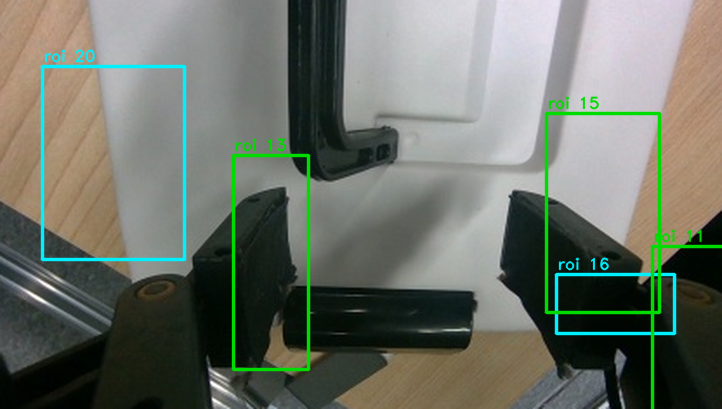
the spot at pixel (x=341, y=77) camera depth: 8 cm
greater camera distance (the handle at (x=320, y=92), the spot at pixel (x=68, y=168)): The spot at pixel (x=68, y=168)
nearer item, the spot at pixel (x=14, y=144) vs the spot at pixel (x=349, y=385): The spot at pixel (x=14, y=144)
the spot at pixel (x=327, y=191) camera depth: 12 cm
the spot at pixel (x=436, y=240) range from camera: 13 cm
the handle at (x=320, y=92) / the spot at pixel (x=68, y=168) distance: 12 cm
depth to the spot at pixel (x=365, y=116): 12 cm
